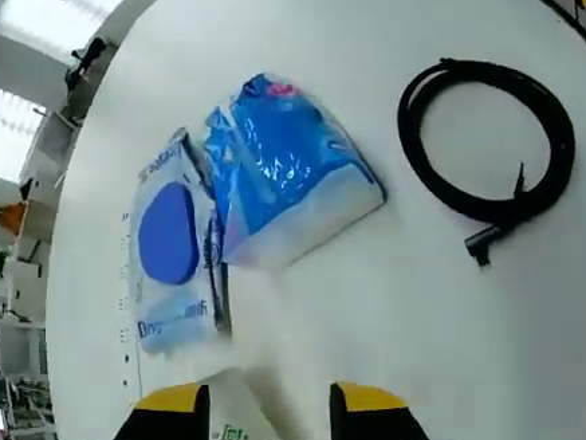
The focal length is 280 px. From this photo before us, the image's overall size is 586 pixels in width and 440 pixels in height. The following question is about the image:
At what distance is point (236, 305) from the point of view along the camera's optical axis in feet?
0.707

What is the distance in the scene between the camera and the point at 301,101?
0.201 metres

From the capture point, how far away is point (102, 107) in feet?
2.310

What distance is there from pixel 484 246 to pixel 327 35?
26.2 cm

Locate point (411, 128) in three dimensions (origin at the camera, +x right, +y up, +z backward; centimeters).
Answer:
(8.1, 6.5, -17.6)

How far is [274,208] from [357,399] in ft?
0.346

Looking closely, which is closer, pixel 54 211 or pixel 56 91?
pixel 56 91

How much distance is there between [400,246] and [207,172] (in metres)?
0.201

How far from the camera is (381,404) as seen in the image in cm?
7.9

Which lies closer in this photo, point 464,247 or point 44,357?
point 464,247

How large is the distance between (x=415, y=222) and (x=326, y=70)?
6.72 inches

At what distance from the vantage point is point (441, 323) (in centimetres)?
14.1

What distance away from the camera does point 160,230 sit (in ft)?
0.881

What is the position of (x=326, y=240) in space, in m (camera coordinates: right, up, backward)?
(0.023, -0.014, -0.192)

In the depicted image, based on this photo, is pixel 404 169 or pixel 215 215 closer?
pixel 404 169

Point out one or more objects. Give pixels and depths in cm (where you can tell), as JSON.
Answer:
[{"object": "white counter", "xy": [550, 356]}, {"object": "blue-and-white packet", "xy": [172, 248], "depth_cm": 25.3}]

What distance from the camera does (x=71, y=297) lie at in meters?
0.434

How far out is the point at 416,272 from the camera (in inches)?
6.21
